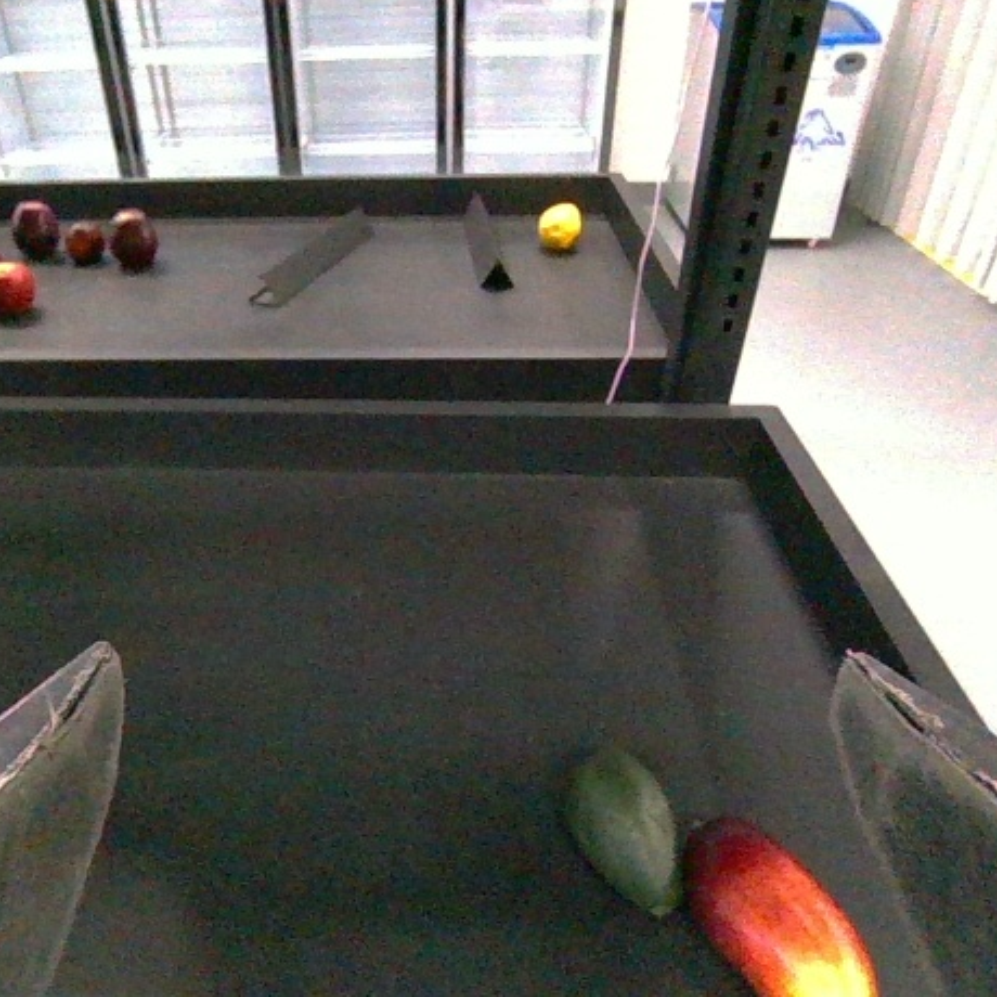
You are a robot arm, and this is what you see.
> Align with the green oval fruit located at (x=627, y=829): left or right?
right
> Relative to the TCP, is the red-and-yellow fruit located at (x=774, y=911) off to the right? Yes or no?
yes
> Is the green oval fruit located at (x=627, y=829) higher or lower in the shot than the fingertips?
lower
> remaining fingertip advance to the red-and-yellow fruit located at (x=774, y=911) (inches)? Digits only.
7.6
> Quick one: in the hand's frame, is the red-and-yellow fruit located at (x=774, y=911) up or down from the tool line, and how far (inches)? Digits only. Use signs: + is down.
13.1
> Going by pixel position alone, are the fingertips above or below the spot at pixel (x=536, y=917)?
above
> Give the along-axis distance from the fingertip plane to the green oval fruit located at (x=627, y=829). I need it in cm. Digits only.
24.5
